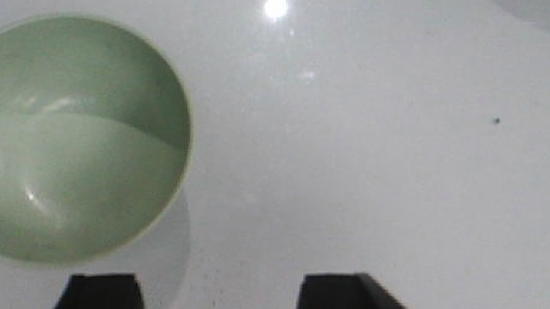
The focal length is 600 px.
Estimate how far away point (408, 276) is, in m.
0.32
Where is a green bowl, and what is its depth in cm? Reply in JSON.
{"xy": [57, 133], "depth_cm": 34.4}
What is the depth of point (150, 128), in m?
0.34
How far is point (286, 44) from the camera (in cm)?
36.9
